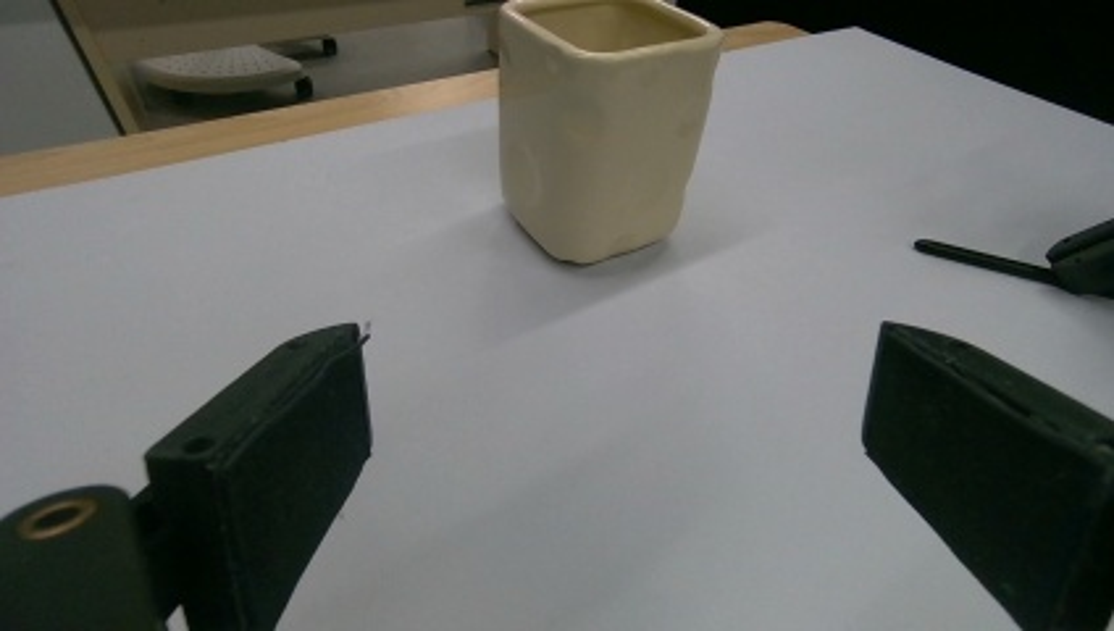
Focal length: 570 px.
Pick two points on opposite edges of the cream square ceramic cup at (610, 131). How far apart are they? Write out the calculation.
Physical size ≈ 9.4 cm
Edge pixels: (500, 131), (700, 131)
Apparent size = 700 - 500 = 200 px
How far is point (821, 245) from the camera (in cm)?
32.0
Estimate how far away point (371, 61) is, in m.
1.94
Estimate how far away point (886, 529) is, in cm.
19.8
